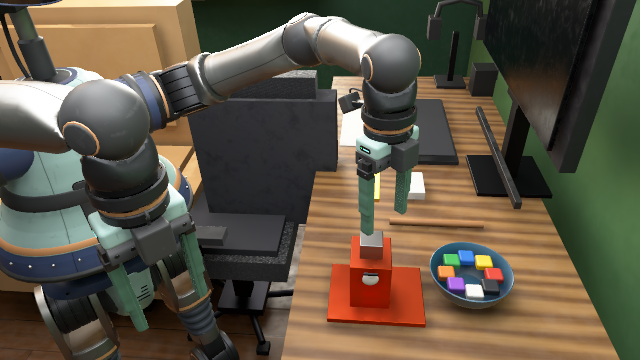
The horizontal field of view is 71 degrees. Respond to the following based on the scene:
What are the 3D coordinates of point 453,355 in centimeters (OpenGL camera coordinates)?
(28.1, -36.9, -94.6)

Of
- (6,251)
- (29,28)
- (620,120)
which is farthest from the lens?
(620,120)

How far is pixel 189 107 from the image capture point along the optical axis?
36.30 inches

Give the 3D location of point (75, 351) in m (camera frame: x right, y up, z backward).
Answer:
(-0.565, -0.396, -1.038)

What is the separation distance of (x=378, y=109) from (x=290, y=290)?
1.599 m

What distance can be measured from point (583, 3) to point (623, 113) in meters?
0.611

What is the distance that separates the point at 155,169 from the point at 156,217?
0.046 metres

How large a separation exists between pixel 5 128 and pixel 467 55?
130.66 inches

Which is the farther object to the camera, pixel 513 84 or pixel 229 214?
pixel 229 214

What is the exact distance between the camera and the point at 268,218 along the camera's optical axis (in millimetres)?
1643

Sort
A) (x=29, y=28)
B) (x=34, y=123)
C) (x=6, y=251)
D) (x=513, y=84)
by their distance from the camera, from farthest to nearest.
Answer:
(x=513, y=84)
(x=6, y=251)
(x=29, y=28)
(x=34, y=123)

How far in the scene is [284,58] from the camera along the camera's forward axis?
788 mm

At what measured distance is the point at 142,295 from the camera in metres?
1.059

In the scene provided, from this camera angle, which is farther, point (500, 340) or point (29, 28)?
point (500, 340)

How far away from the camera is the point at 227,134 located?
1474 millimetres

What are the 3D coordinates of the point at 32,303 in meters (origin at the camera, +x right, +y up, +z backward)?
(-1.337, -0.574, -2.090)

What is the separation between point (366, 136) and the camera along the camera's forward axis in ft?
1.872

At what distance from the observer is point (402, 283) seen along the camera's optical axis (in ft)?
3.563

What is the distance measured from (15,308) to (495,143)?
2179 millimetres

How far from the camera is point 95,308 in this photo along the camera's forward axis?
102.5 centimetres

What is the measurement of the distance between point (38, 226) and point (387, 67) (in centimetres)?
67.1

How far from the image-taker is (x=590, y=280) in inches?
57.16

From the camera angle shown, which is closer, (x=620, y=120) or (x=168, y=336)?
(x=620, y=120)
